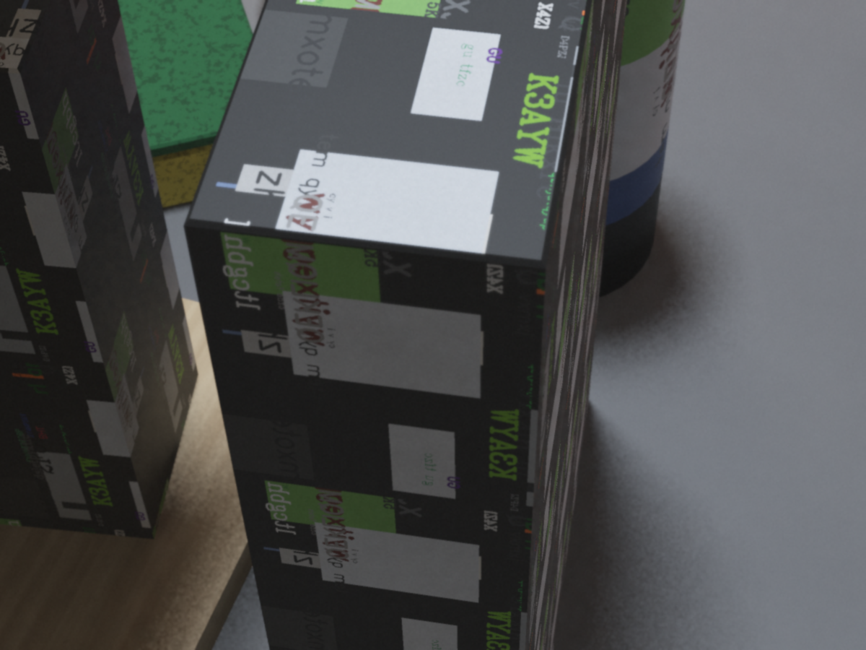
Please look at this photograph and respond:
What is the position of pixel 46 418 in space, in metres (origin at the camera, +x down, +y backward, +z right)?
(0.027, -0.479, -0.113)

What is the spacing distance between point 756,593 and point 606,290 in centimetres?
13.2

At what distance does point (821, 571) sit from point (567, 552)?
83mm

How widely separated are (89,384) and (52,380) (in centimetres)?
1.1

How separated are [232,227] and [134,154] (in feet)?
0.825

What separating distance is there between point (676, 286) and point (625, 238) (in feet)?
0.114

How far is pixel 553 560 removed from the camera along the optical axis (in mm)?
407

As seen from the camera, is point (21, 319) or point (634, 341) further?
point (634, 341)

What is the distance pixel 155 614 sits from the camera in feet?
1.672

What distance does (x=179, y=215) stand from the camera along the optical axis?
63.7cm

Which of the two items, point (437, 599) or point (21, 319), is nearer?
point (437, 599)

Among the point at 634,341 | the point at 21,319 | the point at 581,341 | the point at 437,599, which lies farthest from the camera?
the point at 634,341

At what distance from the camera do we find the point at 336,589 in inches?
11.73

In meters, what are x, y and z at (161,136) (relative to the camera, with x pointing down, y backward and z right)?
(-0.071, -0.615, -0.102)

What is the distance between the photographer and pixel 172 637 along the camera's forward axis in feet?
1.656

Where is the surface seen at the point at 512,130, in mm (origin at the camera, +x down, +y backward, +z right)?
(-28, -235, 11)

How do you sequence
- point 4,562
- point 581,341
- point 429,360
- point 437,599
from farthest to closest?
point 4,562 > point 581,341 > point 437,599 > point 429,360

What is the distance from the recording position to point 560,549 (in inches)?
17.86

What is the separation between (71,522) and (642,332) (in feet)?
0.704

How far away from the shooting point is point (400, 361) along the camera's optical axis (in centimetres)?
24.1

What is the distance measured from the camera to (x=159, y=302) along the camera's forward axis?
508 millimetres

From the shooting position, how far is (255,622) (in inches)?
20.66

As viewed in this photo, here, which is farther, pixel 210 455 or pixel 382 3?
pixel 210 455
